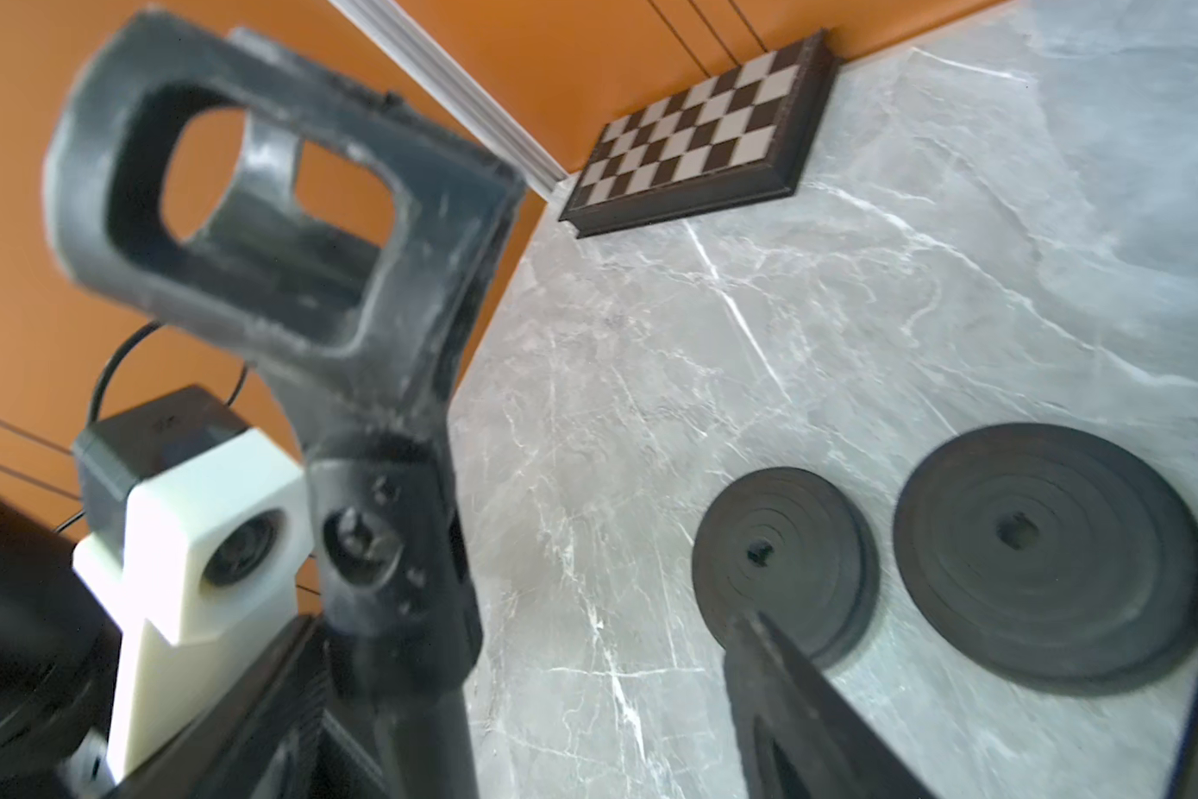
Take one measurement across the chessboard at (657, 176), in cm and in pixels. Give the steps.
Actual size: about 31.8 cm
Opposite edges: (560, 219), (826, 102)
Apparent size = sqrt((826 - 560)^2 + (219 - 102)^2) = 291 px
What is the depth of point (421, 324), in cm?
6.7
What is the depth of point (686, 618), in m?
0.384
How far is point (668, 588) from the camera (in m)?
0.405
